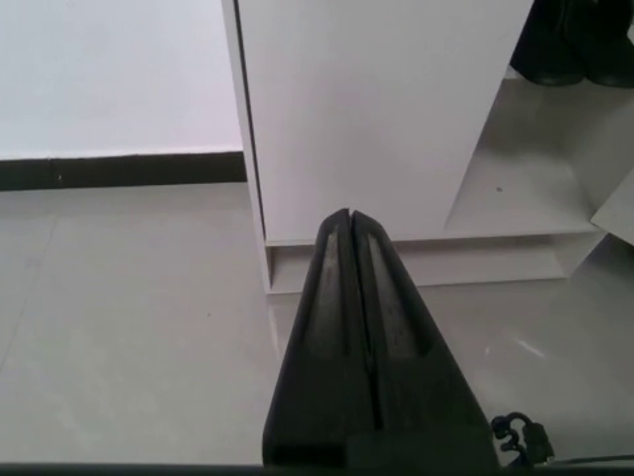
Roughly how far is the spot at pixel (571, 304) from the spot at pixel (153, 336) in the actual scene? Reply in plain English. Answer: The distance is about 0.476 m.
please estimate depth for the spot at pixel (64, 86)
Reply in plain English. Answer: Around 0.468 m.
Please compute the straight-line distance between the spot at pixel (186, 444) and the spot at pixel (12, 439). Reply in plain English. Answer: 0.163 m
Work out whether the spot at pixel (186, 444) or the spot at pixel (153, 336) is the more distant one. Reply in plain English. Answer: The spot at pixel (153, 336) is the farther one.
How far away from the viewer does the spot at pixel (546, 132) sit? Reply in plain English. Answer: It's roughly 0.499 m from the lens.
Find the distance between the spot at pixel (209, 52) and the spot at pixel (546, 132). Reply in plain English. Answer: Around 0.390 m.
